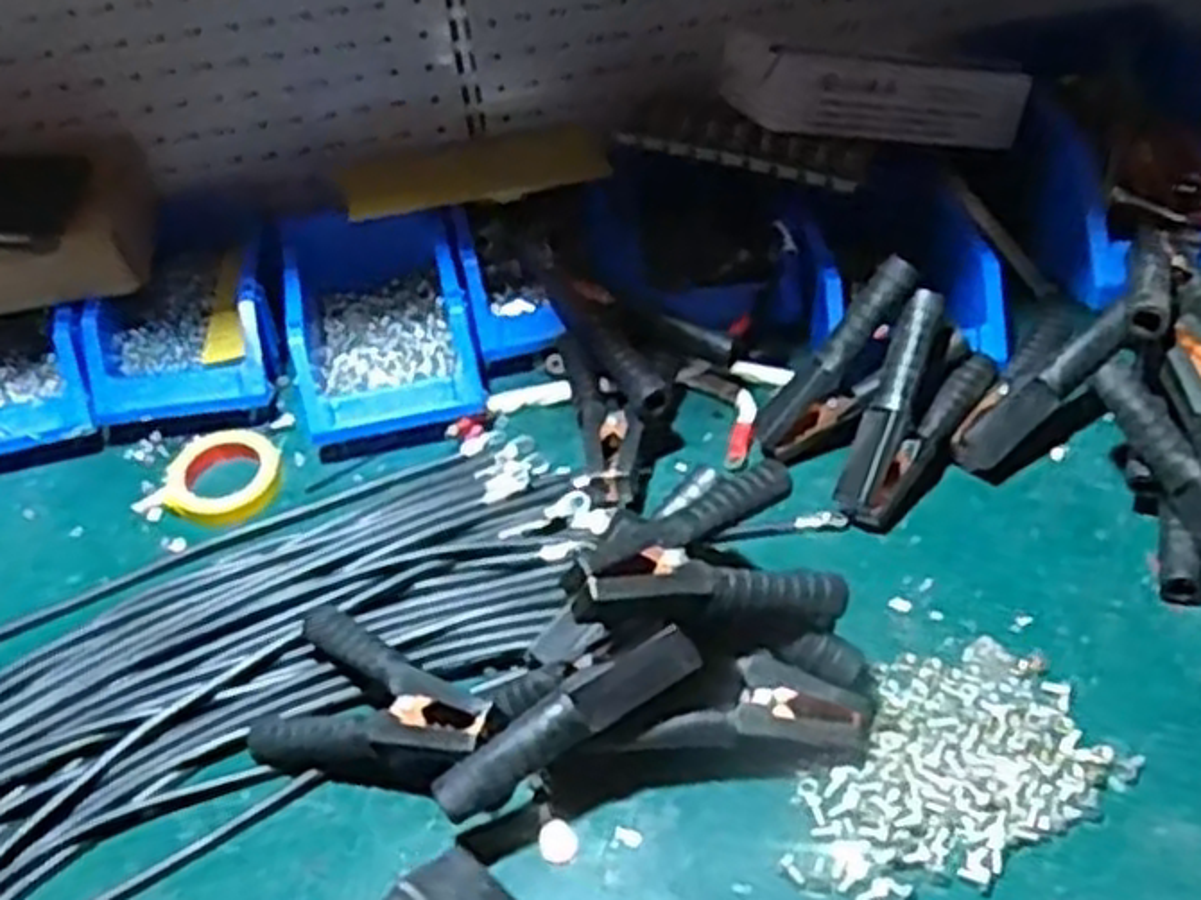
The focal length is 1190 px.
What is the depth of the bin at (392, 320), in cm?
80.8
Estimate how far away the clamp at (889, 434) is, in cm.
71.4
